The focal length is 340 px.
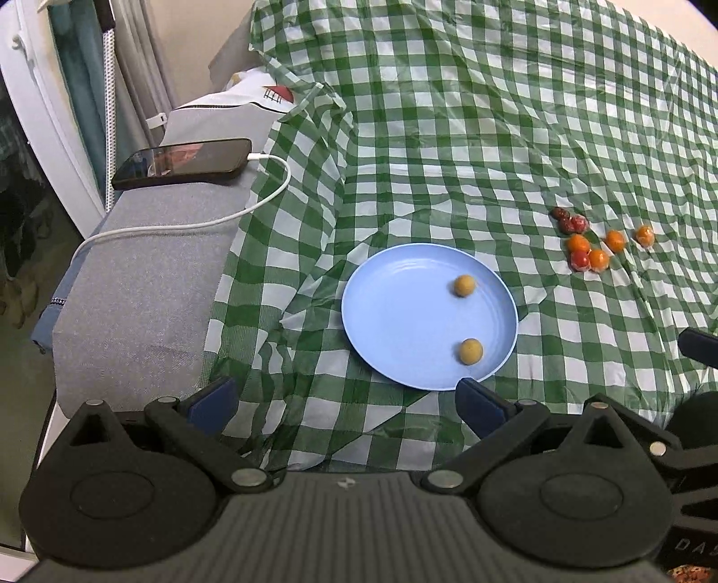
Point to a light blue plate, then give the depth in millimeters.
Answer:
(395, 314), 375 millimeters

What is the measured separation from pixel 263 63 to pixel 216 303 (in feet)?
1.788

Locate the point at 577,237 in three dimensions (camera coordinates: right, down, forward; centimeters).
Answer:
(35.0, -9.4, 42.1)

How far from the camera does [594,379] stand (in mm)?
302

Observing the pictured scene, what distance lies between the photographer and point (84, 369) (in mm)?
171

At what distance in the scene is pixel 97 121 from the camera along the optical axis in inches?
22.12

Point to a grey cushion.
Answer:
(135,287)

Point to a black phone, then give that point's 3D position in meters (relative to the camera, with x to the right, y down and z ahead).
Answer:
(184, 164), at (-0.176, -0.144, 0.305)

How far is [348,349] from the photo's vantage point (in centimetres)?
35.0

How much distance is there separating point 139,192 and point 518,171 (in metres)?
0.619

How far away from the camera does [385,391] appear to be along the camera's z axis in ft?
1.041

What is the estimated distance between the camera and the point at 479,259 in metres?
0.428

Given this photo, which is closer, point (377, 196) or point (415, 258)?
point (415, 258)

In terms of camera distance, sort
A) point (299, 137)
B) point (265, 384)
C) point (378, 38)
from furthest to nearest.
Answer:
point (378, 38)
point (299, 137)
point (265, 384)

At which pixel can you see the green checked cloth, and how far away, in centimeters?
(449, 148), 58.1 centimeters

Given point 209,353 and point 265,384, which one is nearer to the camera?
point 209,353

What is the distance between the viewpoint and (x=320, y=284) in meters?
0.399

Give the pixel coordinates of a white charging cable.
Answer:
[189,227]

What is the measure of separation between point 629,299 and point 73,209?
1325 mm

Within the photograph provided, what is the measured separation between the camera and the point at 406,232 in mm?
463

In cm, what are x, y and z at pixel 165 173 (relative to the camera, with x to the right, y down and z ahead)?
(-19.4, -13.3, 29.5)

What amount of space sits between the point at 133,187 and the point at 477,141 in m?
0.584
